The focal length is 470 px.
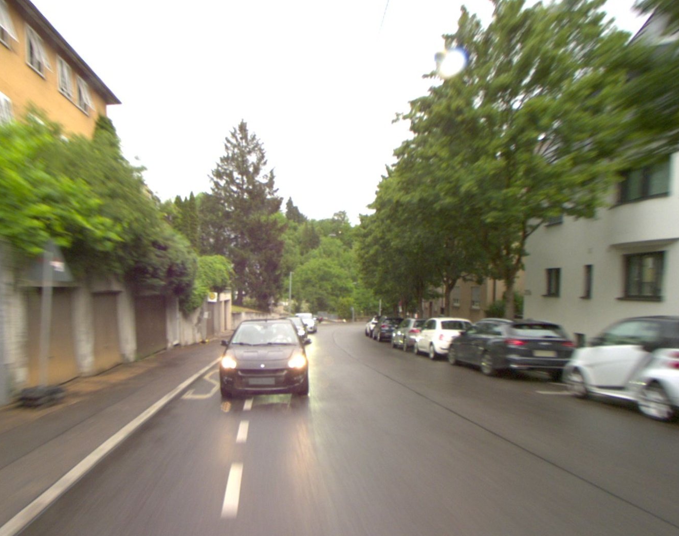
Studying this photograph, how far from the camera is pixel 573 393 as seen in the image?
9529 mm

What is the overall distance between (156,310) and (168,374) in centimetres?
446

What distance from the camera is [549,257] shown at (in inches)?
887

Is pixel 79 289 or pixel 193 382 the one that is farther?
pixel 193 382

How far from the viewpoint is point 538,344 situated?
11602 mm

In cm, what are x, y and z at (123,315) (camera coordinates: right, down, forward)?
(-634, 135, 1256)

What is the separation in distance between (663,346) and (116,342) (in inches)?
464

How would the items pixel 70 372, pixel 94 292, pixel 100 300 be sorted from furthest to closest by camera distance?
pixel 100 300, pixel 94 292, pixel 70 372

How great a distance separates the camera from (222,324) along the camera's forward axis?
3183cm

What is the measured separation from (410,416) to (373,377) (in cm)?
415

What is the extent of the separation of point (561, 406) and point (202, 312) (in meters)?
17.7

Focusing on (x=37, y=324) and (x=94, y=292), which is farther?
(x=94, y=292)

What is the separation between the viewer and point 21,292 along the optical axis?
6770 millimetres

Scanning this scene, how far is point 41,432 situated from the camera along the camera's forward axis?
5.73 meters

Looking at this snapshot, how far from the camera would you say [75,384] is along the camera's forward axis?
938 cm

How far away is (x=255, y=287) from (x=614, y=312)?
122ft

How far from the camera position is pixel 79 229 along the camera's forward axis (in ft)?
25.0

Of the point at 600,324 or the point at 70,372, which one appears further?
the point at 600,324

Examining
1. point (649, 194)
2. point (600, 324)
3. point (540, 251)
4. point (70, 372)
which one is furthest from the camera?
point (540, 251)

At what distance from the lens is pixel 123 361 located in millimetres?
12490

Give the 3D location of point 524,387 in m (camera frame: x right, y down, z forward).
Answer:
(4.01, 2.77, 11.47)

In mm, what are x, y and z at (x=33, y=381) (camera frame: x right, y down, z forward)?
(-5732, 2061, 7626)

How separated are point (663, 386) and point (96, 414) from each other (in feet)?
28.0
